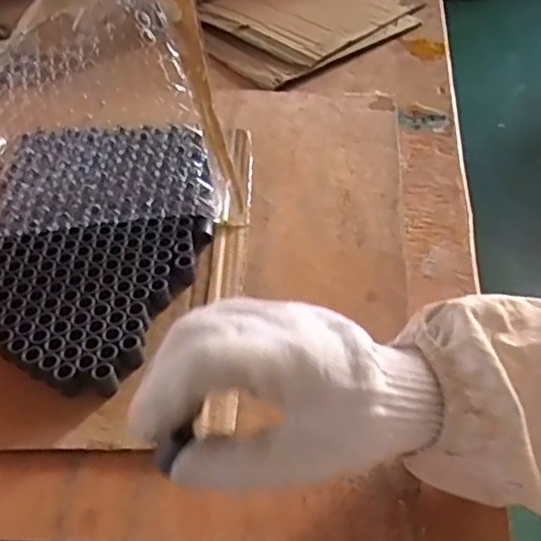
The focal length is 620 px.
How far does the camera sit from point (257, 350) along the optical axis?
251mm

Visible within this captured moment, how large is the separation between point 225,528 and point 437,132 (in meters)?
0.433

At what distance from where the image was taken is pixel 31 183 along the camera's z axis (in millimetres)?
529

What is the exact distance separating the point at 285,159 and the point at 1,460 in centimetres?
34.1

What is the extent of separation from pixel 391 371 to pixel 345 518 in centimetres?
11.4

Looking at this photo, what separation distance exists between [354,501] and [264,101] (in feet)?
1.413

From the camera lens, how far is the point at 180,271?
0.460 meters

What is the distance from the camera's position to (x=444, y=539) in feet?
1.137

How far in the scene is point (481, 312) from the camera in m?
0.310

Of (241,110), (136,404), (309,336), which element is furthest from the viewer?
(241,110)

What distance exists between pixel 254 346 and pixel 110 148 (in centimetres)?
36.5

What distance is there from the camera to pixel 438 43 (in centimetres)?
73.5

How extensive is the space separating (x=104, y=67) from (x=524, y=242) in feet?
4.113

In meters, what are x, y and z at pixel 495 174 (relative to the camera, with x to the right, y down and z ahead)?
(0.628, -0.269, 1.728)

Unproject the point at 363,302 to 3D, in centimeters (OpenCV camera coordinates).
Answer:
(6.8, 2.3, 45.2)

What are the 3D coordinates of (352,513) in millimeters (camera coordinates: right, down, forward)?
(46, 137, 347)

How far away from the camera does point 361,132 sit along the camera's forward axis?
0.598 m

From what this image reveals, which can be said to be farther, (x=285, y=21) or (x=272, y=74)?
(x=285, y=21)

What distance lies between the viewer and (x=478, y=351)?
0.290 metres

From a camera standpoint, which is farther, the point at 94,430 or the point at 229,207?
the point at 229,207

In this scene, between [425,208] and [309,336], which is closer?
[309,336]

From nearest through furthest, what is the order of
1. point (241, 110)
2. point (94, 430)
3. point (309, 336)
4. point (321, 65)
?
point (309, 336) < point (94, 430) < point (241, 110) < point (321, 65)

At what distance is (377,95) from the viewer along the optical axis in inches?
25.37
